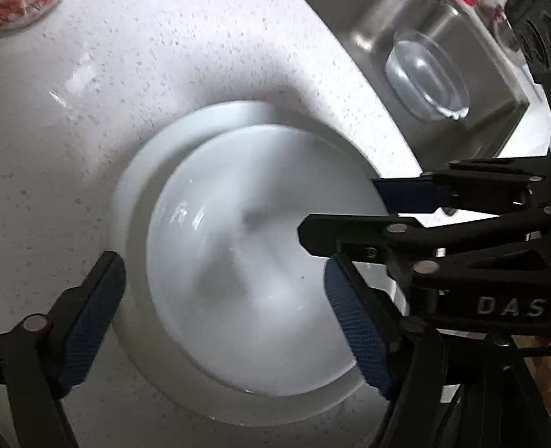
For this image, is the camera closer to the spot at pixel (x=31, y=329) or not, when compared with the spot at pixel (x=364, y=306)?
yes
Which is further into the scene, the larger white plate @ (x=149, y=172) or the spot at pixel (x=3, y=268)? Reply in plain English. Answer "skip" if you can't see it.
Ranking the larger white plate @ (x=149, y=172) and the spot at pixel (x=3, y=268) by depth, the farther comes out as the spot at pixel (x=3, y=268).
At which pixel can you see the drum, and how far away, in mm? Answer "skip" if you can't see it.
skip
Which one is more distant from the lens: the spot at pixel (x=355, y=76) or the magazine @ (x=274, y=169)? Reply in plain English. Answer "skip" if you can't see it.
skip
